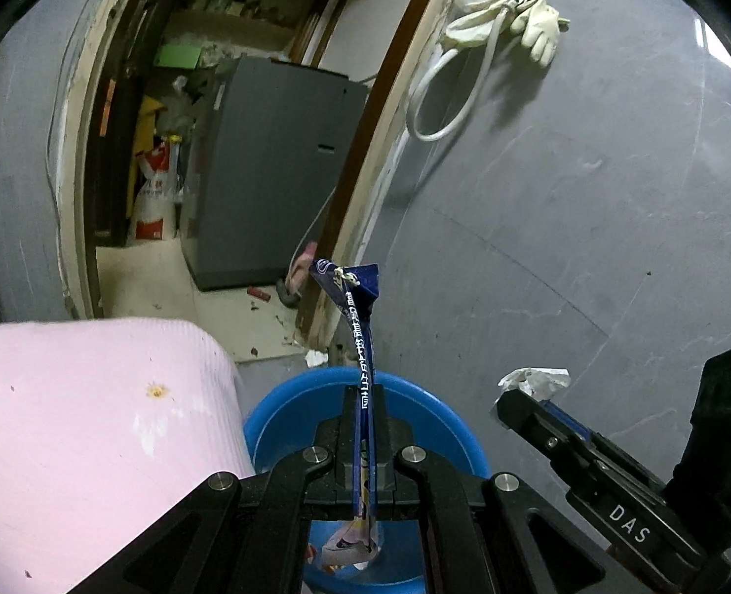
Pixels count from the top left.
estimated depth of the dark blue wrapper near (x=358, y=310) ... 13 cm
estimated depth of the grey wall near (x=580, y=231) ... 46 cm
estimated depth of pixel (x=147, y=215) ... 113 cm
estimated depth of pixel (x=483, y=297) ... 64 cm
estimated depth of pixel (x=451, y=440) ... 33 cm
